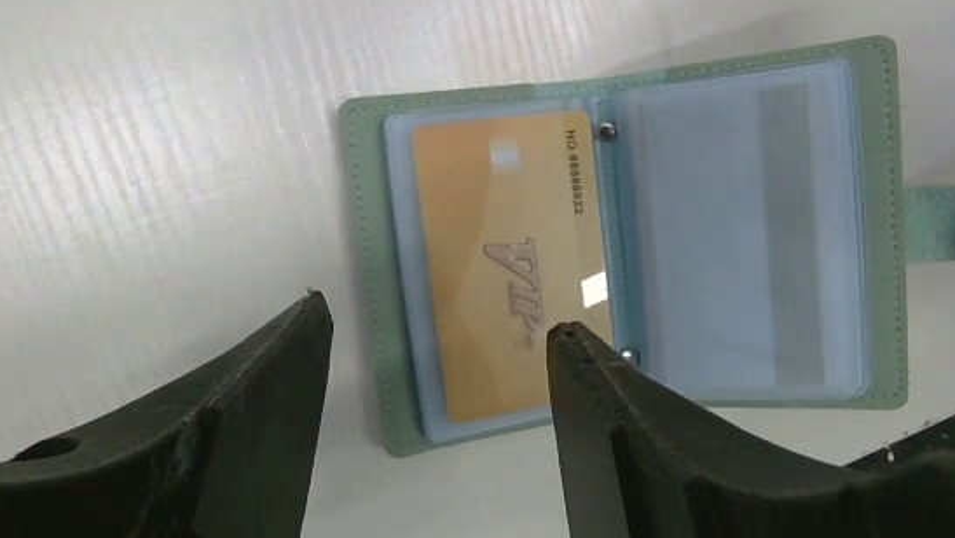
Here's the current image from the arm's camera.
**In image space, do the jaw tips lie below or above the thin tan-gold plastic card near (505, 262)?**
The jaw tips appear below the thin tan-gold plastic card near (505, 262) in the image.

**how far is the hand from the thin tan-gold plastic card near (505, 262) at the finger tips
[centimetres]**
I estimate 5.6 cm.

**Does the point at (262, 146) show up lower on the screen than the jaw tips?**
No.

